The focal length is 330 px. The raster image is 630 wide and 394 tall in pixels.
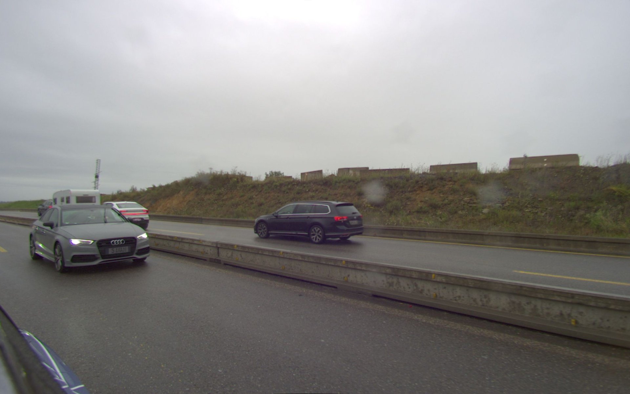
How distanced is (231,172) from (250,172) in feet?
11.8

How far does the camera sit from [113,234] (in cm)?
782

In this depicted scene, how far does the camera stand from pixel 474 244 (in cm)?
1078

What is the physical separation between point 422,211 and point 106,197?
26.4 metres

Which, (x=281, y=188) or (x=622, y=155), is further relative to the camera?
(x=281, y=188)

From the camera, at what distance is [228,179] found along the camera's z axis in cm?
3329

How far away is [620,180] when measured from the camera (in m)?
16.3

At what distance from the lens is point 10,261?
8.47 metres

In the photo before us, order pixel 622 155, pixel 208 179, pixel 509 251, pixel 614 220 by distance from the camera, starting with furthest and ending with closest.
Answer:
pixel 208 179 > pixel 622 155 > pixel 614 220 > pixel 509 251

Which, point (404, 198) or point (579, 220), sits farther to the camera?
point (404, 198)

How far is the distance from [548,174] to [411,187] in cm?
746

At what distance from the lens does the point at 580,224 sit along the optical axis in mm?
14285

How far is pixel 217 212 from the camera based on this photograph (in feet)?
96.9

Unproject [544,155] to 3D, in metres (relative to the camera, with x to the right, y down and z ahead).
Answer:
(14.41, -2.39, 20.10)

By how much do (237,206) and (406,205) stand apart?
1524cm

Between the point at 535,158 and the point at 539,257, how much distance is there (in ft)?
49.4

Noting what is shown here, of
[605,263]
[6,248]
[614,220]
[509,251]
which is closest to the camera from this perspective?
[605,263]

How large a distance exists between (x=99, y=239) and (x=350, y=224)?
21.7ft

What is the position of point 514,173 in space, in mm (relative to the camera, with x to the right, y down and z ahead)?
(12601, -1362, 20232)

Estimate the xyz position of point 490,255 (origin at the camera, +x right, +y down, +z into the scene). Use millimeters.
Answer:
(4779, 1538, 8678)

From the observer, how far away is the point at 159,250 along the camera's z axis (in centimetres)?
979

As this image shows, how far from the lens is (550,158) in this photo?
19.9 m

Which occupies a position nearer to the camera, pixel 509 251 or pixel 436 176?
pixel 509 251
